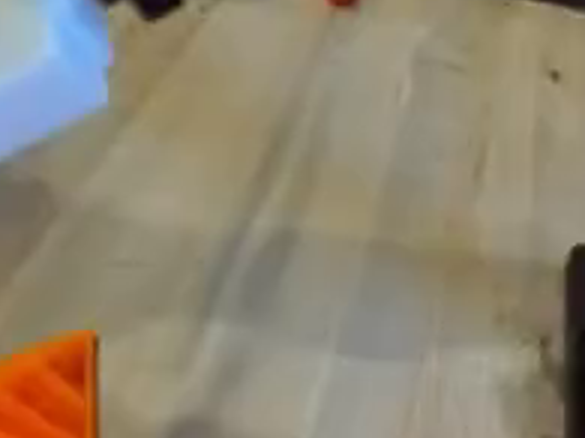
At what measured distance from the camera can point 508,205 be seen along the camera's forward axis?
0.630 metres

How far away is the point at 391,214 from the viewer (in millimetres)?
597

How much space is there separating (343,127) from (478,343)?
0.206m

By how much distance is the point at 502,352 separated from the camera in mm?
509

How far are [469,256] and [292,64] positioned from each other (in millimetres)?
224

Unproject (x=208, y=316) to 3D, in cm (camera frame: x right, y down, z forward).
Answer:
(-3.7, 4.3, 48.3)

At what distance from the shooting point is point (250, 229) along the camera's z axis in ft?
1.813

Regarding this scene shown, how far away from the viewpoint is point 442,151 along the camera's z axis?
0.673 meters

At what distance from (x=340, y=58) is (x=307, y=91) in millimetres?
68

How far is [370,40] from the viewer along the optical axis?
804 millimetres

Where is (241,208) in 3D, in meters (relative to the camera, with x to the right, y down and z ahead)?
(-0.027, -0.005, 0.568)

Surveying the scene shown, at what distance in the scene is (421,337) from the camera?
50.5cm

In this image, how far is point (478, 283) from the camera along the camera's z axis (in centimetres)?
55.5

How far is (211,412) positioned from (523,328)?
0.171 m

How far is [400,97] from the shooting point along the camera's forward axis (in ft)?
2.384

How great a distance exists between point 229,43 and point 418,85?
127mm

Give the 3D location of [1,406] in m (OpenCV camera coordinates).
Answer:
(-0.045, 0.029, 0.163)
